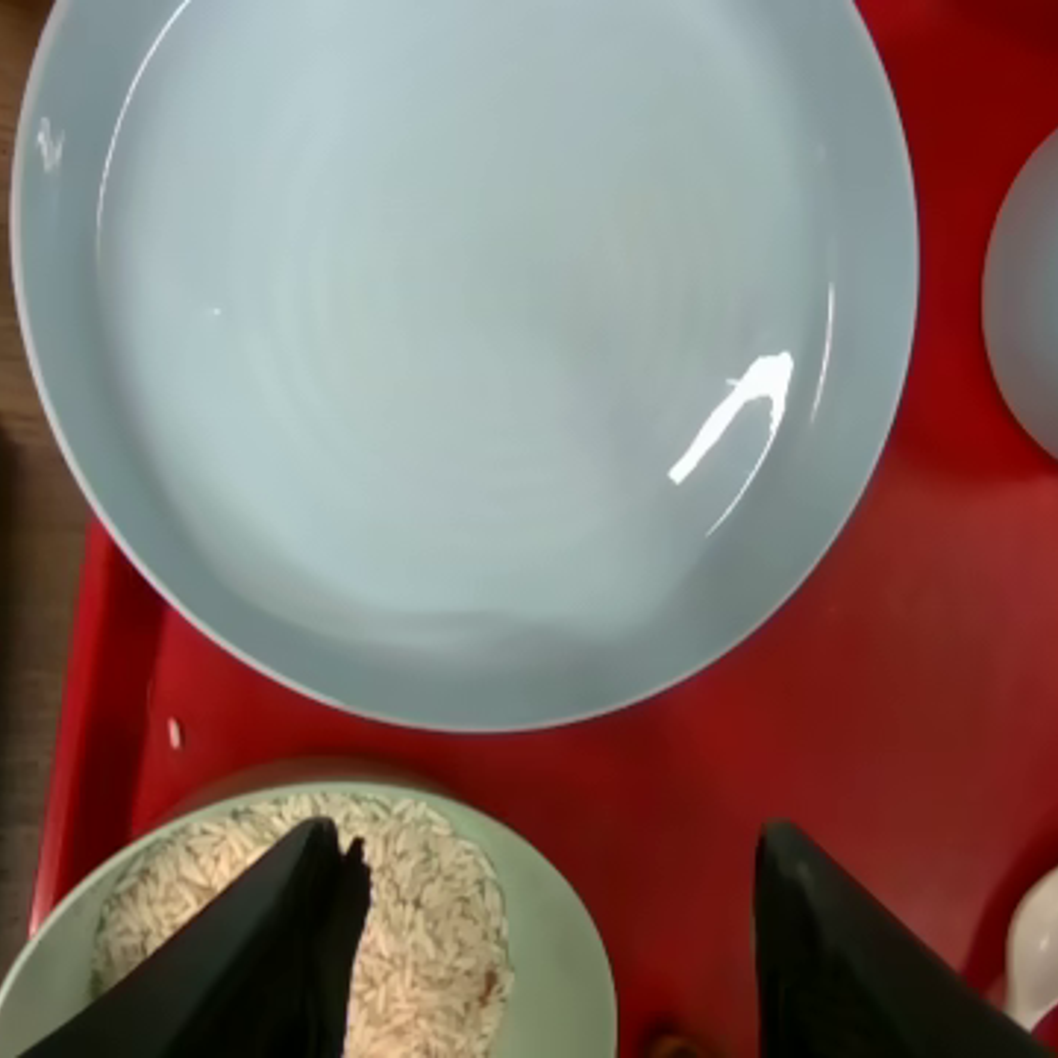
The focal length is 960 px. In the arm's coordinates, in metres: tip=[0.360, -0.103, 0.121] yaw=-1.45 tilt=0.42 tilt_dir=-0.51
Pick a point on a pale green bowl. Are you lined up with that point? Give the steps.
Pale green bowl: at (556, 912)
Going straight down, the gripper lands at: (414, 622)
Gap right in the image: about 0.028 m
Gap up in the image: about -0.061 m
Image right, in the arm's axes = (cos(yaw), sin(yaw)) = (cos(-1.45), sin(-1.45)) = (0.121, -0.993)
Image up, in the arm's axes = (-sin(yaw), cos(yaw)) = (0.993, 0.121)
Move = gap right * image right + gap up * image up = 0.028 * (0.121, -0.993) + (-0.061) * (0.993, 0.121) = (-0.057, -0.035) m
Goal = tip + move = (0.360, -0.103) + (-0.057, -0.035) = (0.303, -0.138) m
Length of the move = sqrt((-0.057)^2 + (-0.035)^2) = 0.067 m
Lined up (within 0.02 m)? 0.067 >= 0.02, so no
